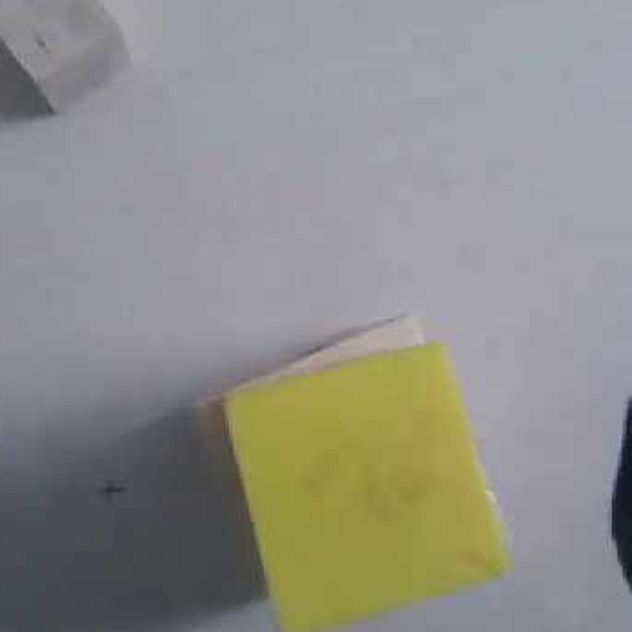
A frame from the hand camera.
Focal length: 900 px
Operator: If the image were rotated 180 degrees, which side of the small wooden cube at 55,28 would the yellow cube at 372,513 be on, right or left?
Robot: left
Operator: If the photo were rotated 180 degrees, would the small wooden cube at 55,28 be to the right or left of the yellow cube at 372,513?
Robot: right
